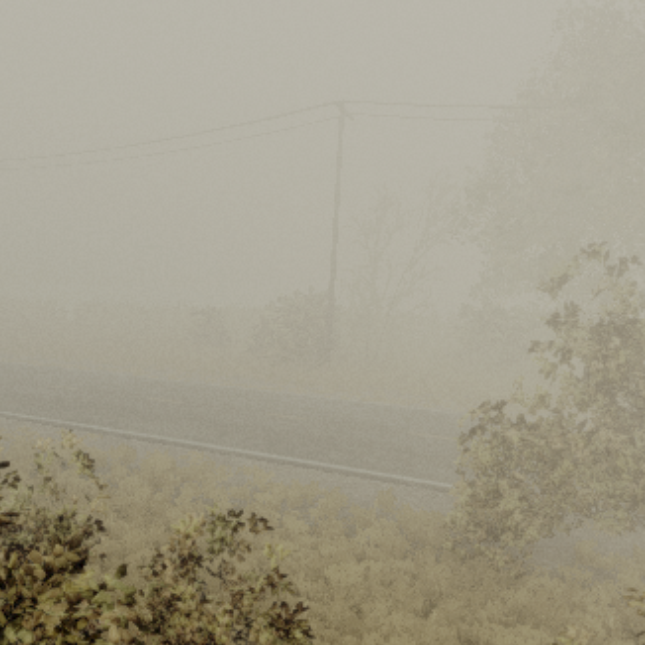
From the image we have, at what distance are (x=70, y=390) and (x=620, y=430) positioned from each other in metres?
19.7

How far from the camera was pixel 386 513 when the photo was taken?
1548 centimetres

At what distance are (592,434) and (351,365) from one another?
17936 mm

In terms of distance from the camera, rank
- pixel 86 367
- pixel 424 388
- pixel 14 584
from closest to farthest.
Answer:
pixel 14 584 → pixel 424 388 → pixel 86 367

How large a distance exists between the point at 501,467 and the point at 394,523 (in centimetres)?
312

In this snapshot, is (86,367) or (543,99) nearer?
(543,99)

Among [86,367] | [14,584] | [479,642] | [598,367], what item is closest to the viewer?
[14,584]

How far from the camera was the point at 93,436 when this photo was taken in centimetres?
1974

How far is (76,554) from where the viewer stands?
3.53m

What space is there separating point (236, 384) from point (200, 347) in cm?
812

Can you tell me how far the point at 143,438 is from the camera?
19.7 m

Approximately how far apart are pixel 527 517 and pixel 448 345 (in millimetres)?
26073

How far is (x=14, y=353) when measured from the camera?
32.2 m

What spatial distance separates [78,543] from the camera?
11.7 feet

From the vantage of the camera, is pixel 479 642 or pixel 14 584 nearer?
pixel 14 584

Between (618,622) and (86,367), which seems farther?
(86,367)

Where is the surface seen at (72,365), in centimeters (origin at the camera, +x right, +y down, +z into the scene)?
(-1272, 220, 3047)

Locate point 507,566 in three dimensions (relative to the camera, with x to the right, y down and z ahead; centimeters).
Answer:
(372, 509, 1332)

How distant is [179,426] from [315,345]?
1185cm

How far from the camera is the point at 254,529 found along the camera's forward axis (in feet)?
20.5

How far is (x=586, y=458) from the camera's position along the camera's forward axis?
12513 mm
